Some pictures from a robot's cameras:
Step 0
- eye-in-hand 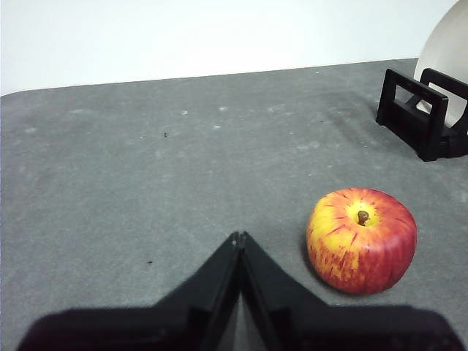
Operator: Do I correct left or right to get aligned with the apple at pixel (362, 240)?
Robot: right
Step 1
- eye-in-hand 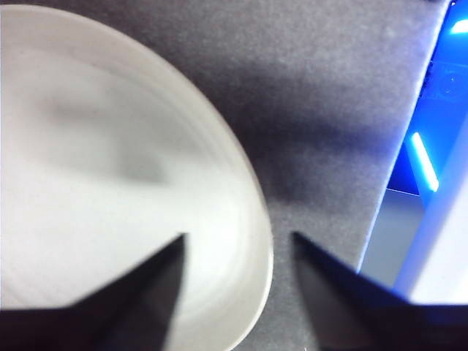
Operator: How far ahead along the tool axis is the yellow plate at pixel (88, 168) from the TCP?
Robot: 2.2 inches
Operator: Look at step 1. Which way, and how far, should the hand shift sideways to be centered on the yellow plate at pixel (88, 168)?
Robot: 3.1 inches left
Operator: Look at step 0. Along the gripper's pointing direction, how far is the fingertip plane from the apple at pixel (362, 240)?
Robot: 3.1 inches
